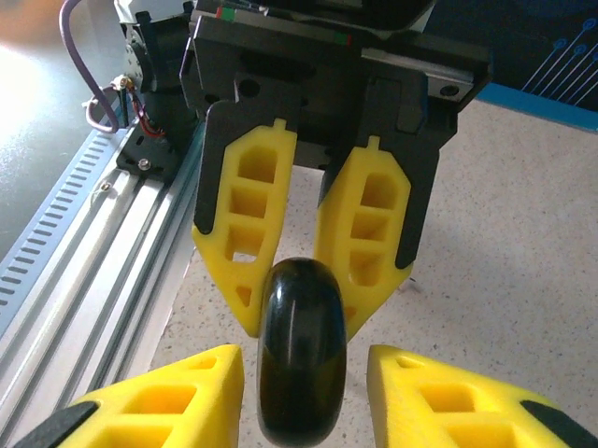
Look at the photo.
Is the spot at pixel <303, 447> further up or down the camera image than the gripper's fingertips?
down
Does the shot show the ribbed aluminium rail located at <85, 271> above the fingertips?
yes
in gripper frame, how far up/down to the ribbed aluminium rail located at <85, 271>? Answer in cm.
12.9 cm down
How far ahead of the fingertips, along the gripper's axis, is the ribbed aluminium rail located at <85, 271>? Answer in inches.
about 9.5 in
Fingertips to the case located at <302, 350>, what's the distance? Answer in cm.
about 1.6 cm
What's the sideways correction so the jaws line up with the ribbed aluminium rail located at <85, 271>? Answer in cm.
22.0 cm to the left
